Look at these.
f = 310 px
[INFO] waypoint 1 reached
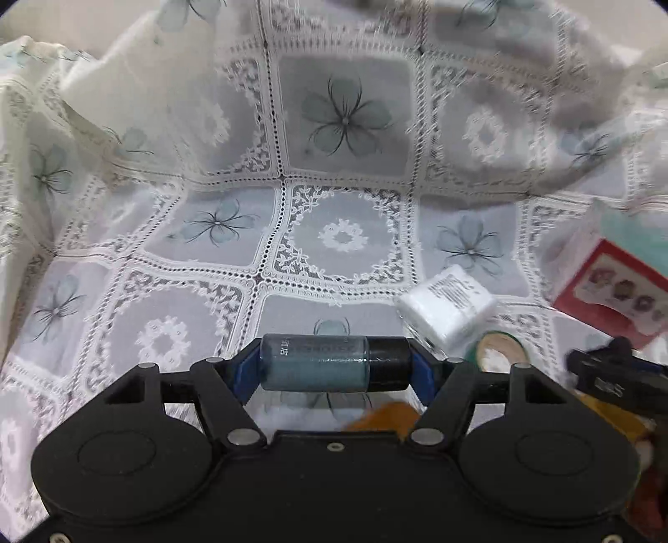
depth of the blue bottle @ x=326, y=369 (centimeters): 12.5
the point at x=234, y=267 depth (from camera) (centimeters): 24.6
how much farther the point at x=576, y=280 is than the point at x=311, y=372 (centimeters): 8.3
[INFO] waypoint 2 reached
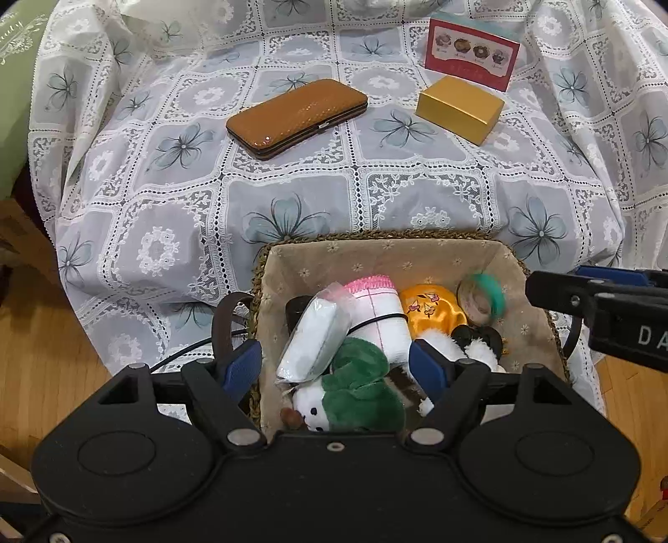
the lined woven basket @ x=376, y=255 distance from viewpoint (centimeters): 26.0
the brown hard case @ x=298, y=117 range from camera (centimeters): 29.1
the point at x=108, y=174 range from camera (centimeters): 27.5
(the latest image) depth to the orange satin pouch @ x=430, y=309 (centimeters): 25.6
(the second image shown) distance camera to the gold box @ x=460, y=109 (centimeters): 28.4
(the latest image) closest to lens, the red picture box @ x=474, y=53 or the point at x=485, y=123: point at x=485, y=123
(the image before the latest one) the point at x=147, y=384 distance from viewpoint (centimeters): 7.6
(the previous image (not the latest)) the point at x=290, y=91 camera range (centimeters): 21.6
